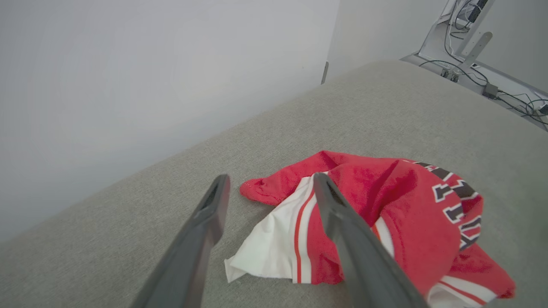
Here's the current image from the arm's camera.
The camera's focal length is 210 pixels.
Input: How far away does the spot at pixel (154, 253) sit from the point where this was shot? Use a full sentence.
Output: The spot at pixel (154, 253) has a depth from the camera of 237 millimeters.
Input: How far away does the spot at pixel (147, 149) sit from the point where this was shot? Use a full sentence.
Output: The spot at pixel (147, 149) has a depth from the camera of 400 millimeters.
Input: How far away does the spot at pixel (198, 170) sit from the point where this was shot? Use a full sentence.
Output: The spot at pixel (198, 170) has a depth from the camera of 328 millimeters.
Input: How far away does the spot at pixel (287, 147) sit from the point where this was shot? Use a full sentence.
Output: The spot at pixel (287, 147) has a depth from the camera of 364 millimeters.
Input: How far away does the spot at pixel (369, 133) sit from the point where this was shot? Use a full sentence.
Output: The spot at pixel (369, 133) has a depth from the camera of 389 millimeters.
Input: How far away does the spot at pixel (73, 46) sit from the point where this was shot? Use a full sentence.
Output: The spot at pixel (73, 46) has a depth from the camera of 259 millimeters.
